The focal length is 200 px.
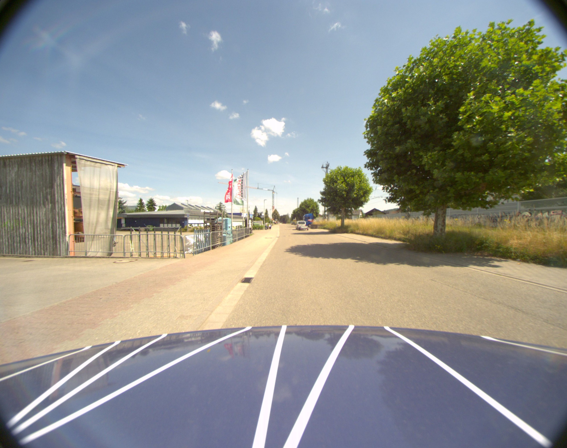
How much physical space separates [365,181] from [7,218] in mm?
29209

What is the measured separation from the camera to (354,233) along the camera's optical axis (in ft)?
79.9

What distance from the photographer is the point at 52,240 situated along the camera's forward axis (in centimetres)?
947

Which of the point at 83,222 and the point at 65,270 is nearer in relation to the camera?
the point at 65,270

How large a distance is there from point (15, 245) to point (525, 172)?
70.2 feet

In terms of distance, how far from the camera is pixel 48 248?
31.4 ft

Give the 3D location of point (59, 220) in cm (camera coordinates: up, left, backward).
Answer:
(27, 1057, -936)

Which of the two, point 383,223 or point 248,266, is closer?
point 248,266

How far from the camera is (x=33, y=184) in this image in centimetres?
952

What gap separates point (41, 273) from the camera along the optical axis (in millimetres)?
6846

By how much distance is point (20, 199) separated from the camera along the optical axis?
31.9 feet

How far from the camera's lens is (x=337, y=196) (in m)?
24.9

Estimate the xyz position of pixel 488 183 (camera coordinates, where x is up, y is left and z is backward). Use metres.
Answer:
(1.39, -6.66, -6.49)

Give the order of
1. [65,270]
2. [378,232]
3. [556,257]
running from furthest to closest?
[378,232] > [65,270] > [556,257]

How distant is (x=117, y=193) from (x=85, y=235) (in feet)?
8.49

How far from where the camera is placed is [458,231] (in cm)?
1190

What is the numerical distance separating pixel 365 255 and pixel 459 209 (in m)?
4.20

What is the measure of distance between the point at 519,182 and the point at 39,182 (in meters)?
19.8

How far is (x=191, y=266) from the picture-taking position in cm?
762

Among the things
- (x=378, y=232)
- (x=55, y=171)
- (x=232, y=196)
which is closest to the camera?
(x=55, y=171)

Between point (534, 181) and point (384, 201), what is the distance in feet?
20.9

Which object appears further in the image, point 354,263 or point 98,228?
point 98,228

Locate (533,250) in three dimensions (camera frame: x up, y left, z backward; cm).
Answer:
(-86, -876, -702)
